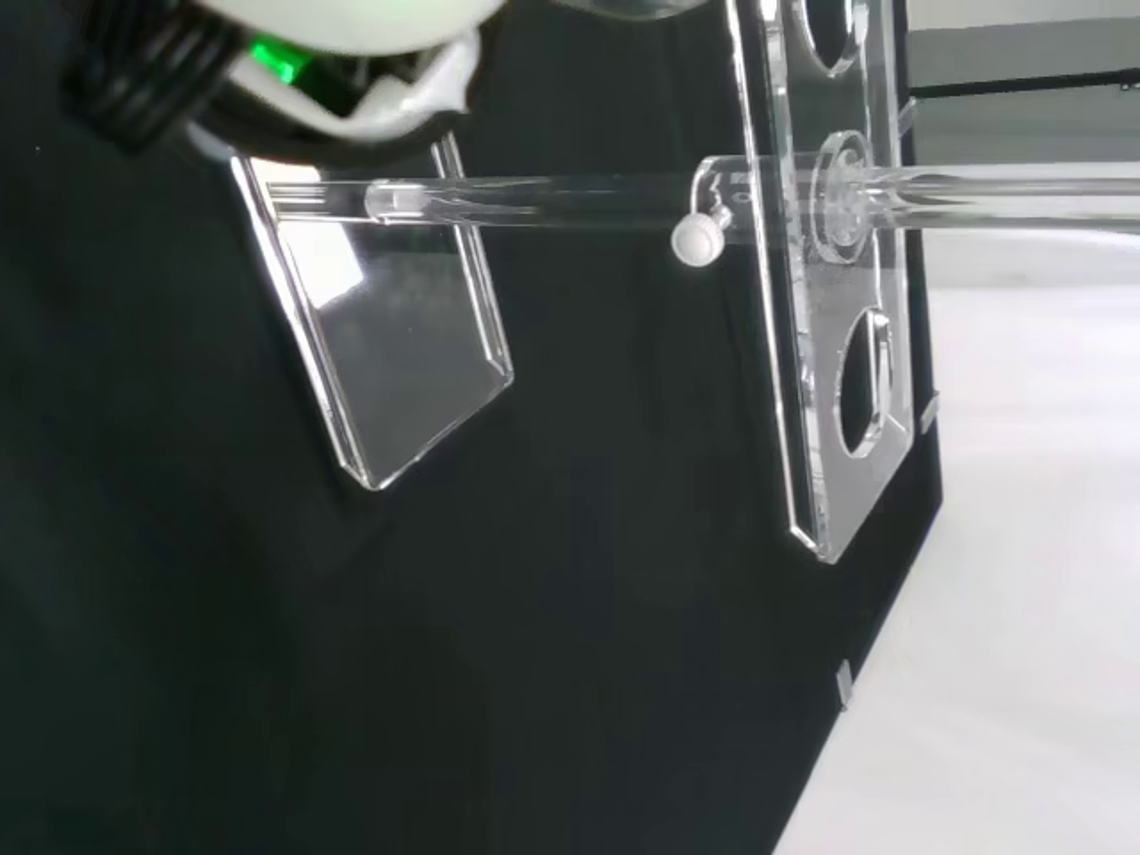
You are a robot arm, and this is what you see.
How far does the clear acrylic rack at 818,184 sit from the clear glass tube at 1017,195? 47 millimetres
